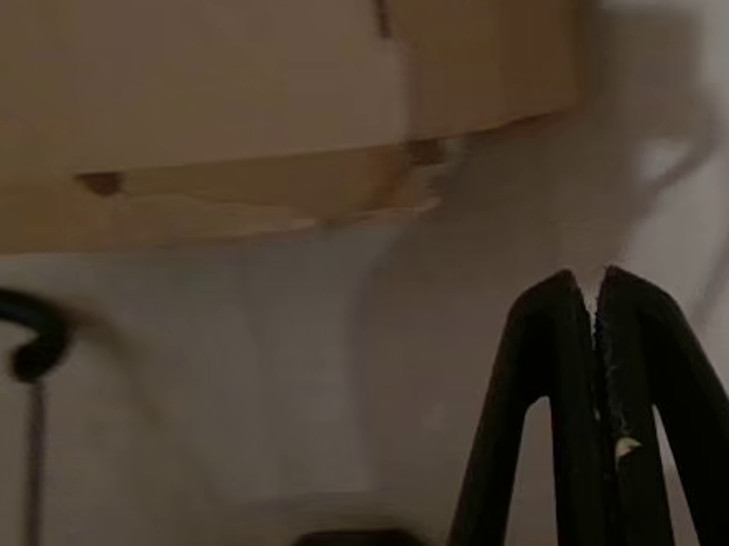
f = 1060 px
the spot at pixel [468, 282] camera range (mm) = 593
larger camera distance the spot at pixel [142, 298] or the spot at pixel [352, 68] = spot at pixel [142, 298]
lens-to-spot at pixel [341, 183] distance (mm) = 476
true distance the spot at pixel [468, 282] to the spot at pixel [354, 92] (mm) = 170
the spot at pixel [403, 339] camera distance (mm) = 622
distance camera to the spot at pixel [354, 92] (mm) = 457
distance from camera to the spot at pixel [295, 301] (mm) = 649
